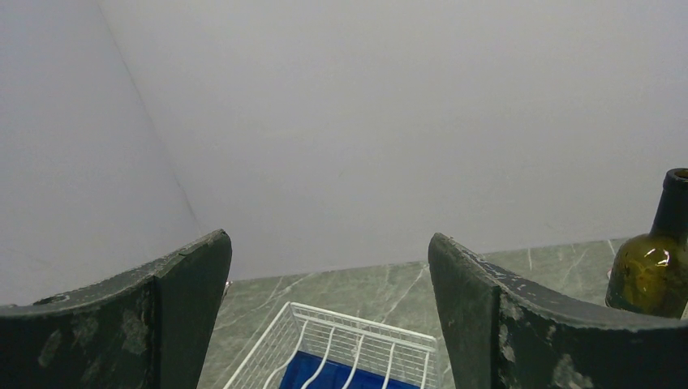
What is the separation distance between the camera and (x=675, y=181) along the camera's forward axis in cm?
32.4

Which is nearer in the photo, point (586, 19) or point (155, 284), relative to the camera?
point (155, 284)

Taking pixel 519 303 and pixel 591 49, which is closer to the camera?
pixel 519 303

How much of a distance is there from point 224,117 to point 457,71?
1.322ft

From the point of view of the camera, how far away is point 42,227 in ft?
1.29

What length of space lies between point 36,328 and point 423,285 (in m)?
0.66

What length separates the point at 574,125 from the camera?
1.932ft

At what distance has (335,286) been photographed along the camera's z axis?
0.70 m

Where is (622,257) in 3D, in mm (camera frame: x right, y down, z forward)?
(311, 67, 384)

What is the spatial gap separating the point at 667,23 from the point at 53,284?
2.930ft

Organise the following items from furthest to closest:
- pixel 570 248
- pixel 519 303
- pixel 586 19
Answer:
pixel 570 248 → pixel 586 19 → pixel 519 303

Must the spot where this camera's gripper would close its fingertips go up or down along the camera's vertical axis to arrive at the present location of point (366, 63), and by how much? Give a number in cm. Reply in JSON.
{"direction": "up", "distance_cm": 23.3}

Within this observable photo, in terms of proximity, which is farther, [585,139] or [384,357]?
[585,139]

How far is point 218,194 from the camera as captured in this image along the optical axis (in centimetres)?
69.1

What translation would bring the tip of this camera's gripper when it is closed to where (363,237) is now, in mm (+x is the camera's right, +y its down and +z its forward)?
(48, 67, 567)

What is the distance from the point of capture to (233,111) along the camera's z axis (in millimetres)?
614

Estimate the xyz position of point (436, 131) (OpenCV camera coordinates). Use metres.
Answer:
(0.163, -0.113, 0.609)

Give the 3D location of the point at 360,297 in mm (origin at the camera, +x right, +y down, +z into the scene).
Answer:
(33, 191, 662)

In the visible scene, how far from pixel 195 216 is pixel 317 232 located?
25.5 cm

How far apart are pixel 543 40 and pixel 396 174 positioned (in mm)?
312

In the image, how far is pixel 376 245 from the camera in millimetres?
722

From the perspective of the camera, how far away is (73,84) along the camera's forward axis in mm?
468

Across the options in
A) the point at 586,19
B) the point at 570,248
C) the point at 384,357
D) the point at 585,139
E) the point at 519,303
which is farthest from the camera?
the point at 570,248

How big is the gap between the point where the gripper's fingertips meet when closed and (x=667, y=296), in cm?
40.3

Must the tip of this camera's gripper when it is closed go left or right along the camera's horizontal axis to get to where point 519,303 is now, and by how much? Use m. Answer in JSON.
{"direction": "right", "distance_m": 0.045}

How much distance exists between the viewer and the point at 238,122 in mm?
622

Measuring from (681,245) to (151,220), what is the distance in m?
0.70
